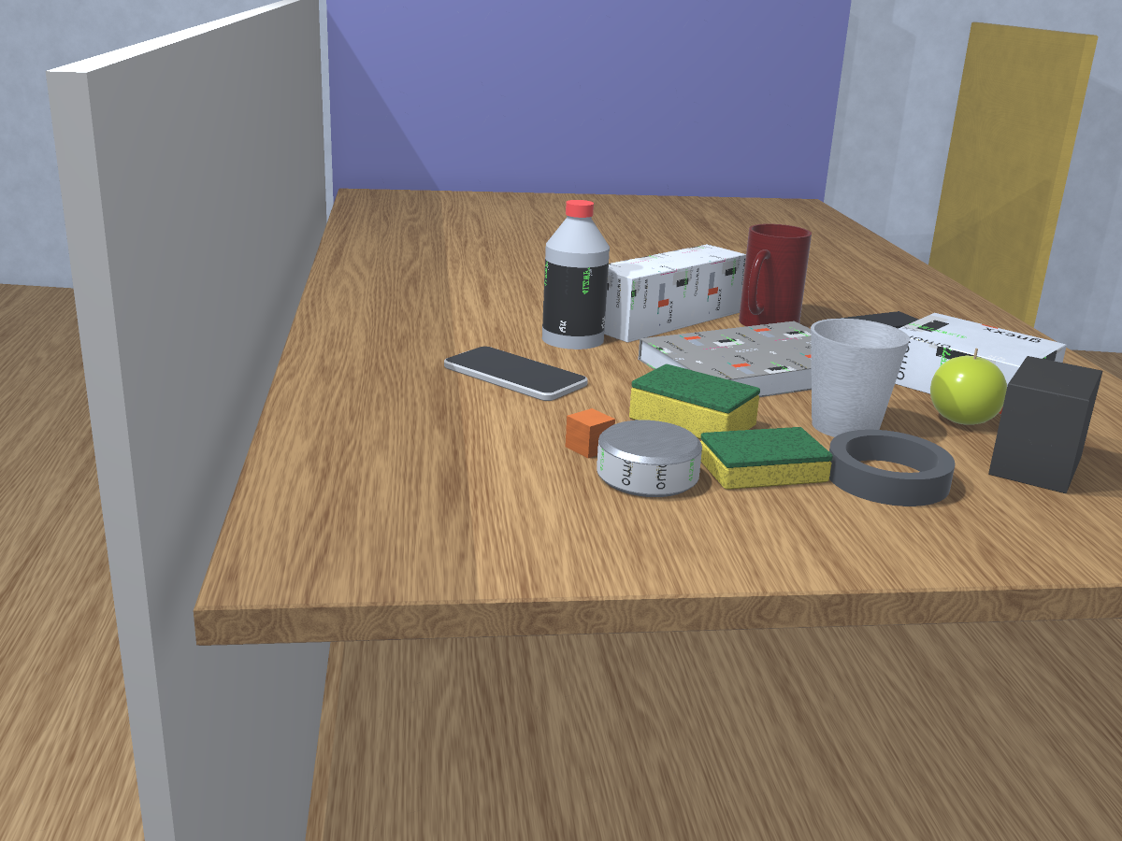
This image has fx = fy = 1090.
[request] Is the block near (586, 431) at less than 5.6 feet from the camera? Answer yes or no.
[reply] yes
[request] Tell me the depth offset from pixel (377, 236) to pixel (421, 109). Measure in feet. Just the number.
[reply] 1.0
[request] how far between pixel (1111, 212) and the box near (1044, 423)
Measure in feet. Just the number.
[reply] 10.9
